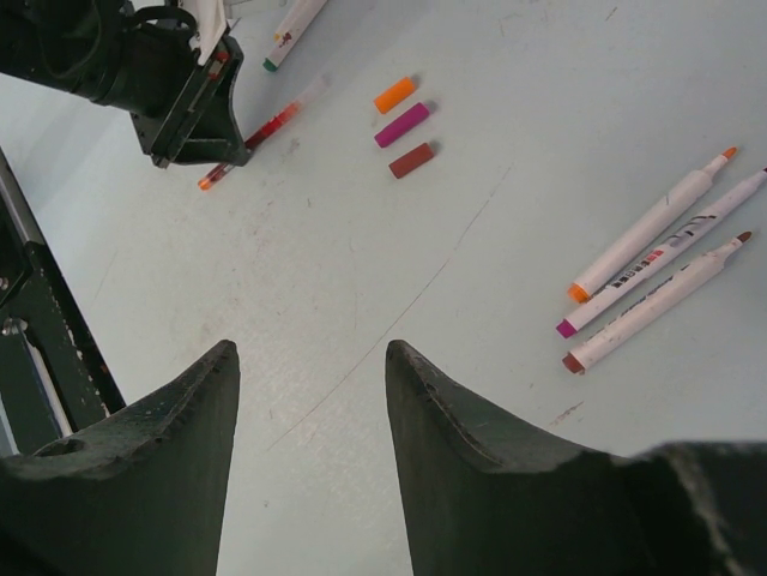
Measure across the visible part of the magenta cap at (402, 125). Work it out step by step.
Real size ≈ 4.2 cm
Edge pixels: (378, 143), (427, 107)
Size in the image = sqrt((427 - 378)^2 + (143 - 107)^2) = 61 px
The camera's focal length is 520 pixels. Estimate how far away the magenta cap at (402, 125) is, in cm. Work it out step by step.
Distance = focal length * real size / size in the image = 520 * 4.2 / 61 = 35.8 cm
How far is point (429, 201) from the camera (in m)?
0.36
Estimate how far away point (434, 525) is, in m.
0.09
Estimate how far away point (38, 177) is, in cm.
61.0
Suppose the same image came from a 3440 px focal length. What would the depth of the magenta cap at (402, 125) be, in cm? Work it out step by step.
Distance = focal length * real size / size in the image = 3440 * 4.2 / 61 = 236.9 cm
